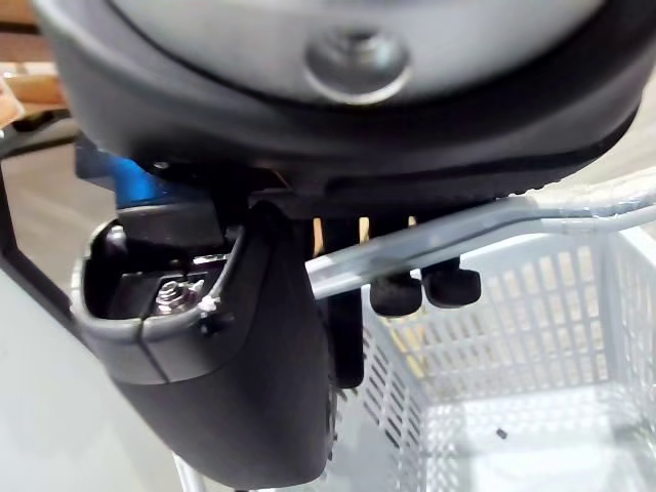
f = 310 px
<question>Camera distance of point (387, 286)?
A. 12 cm B. 5 cm</question>
<answer>A</answer>
<question>Tell me the depth offset from point (330, 103) to point (477, 245).
A. 5 cm B. 3 cm</question>
<answer>A</answer>
<question>Depth to point (153, 241), please.
A. 6 cm B. 12 cm</question>
<answer>A</answer>
<question>Which one is less deep in the scene, point (354, 423) or point (246, 470)?
A. point (354, 423) B. point (246, 470)</question>
<answer>B</answer>
